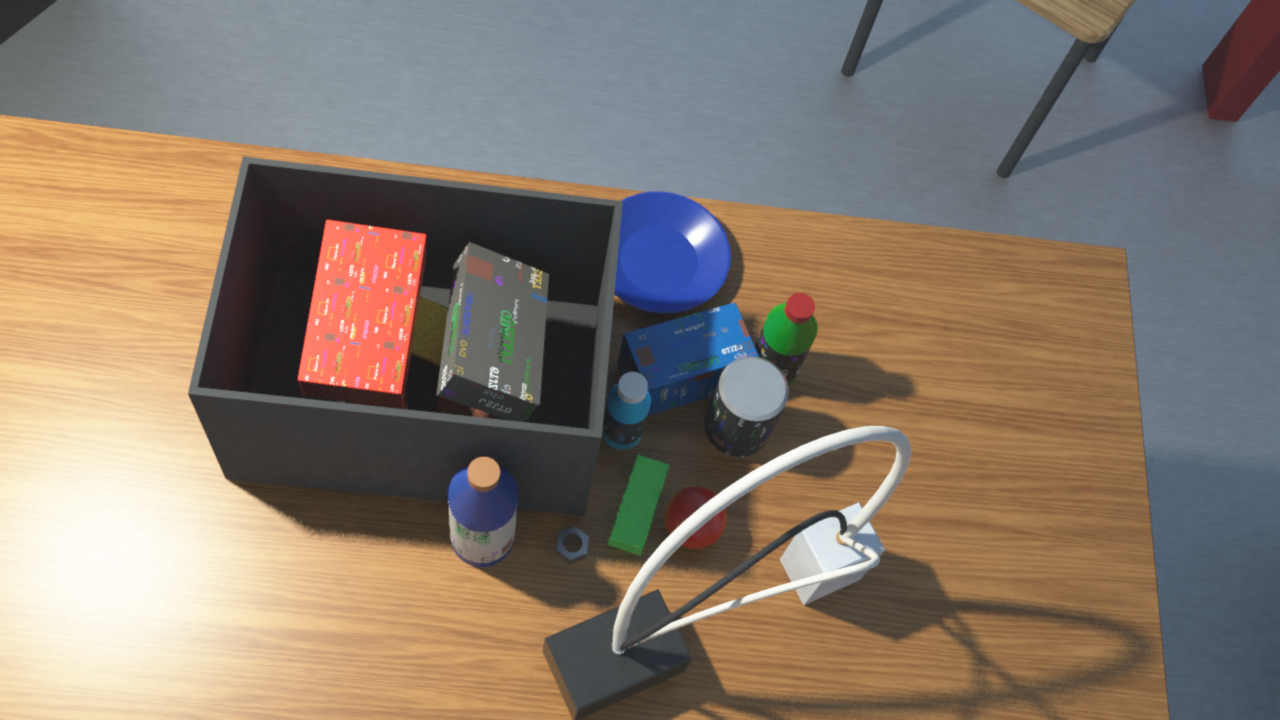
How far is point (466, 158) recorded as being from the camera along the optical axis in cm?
272.2

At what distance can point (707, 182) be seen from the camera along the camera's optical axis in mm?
2758

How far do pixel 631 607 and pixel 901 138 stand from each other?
1.76 metres

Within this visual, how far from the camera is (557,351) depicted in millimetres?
1585

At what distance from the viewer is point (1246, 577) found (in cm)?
251.9

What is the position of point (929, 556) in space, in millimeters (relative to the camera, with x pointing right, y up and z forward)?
(314, -213, 1531)

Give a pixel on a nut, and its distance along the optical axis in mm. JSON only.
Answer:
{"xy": [573, 535], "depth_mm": 1487}

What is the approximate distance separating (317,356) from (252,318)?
0.546 feet

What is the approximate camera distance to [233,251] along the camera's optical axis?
1.37 meters

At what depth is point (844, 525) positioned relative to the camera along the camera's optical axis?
138.7 cm

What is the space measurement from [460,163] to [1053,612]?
157.5 centimetres

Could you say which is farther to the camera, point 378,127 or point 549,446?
point 378,127

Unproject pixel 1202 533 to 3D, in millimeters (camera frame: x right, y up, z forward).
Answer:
(1016, -313, 2547)

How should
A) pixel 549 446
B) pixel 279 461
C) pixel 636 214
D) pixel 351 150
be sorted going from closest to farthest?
pixel 549 446 < pixel 279 461 < pixel 636 214 < pixel 351 150

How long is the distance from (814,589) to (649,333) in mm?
323

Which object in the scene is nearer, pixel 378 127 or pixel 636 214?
pixel 636 214

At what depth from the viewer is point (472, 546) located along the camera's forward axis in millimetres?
1413

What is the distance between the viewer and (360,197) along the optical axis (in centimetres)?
144.0

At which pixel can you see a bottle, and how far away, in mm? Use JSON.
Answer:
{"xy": [482, 512], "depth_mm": 1343}
